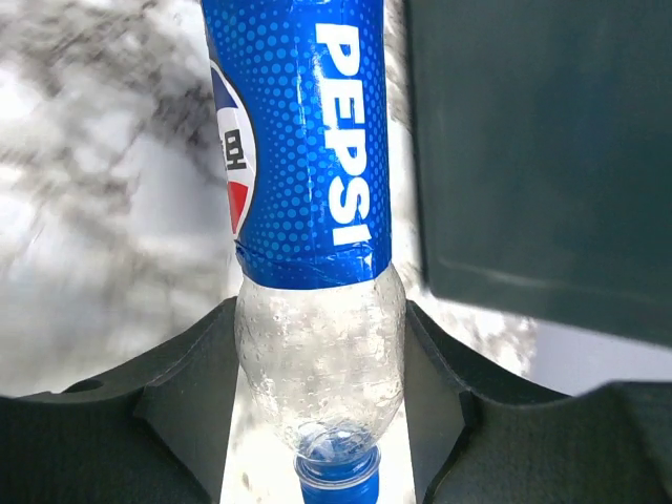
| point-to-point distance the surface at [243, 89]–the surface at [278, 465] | 19.8 cm |
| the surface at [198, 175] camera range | 17.1 cm |
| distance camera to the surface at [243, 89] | 9.8 cm |
